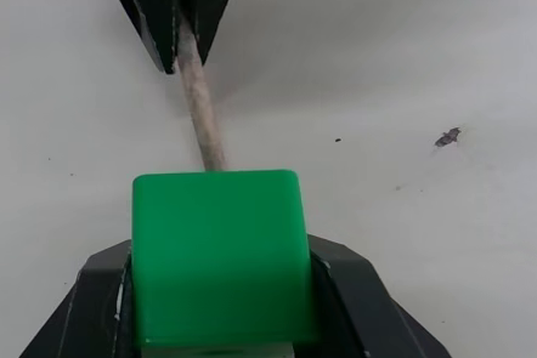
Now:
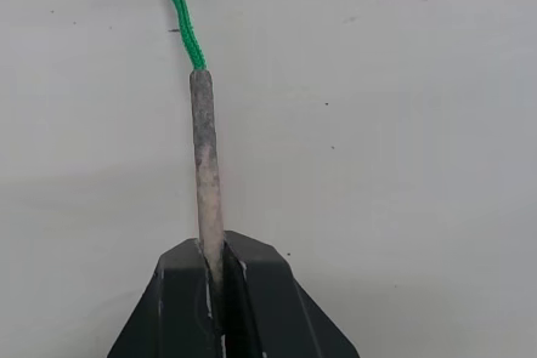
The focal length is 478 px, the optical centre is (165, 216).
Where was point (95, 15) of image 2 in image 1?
[96, 163]
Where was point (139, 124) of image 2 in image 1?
hidden
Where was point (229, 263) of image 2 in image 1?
on the gripper
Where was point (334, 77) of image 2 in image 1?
[371, 261]
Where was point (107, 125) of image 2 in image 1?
hidden
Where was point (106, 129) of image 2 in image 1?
hidden
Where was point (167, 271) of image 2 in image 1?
on the gripper
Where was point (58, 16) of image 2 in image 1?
[56, 162]
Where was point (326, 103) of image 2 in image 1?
hidden
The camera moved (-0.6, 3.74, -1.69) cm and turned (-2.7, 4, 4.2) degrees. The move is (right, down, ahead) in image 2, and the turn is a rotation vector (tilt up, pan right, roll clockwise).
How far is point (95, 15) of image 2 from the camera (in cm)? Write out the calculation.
In image 1: (96, 163)
Lens distortion: small
Without the rotation = (96, 163) rotated by (2.7, -4, -4.2) degrees = (56, 146)
Parallax in y = 146 − 15 = 131 px
Pixels from centre = 146 − 216 = -70 px
Depth = (focal length × move down − pixels from centre × move ahead) / parallax = (478 × 3.74 − (-70) × (-1.69)) / 131 = (1787.72 − 118.3) / 131 = 1669.42 / 131 = 12.7 cm
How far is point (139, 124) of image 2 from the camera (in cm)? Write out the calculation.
In image 1: hidden, so can't triangulate
Depth by eye ≈ 11.4 cm
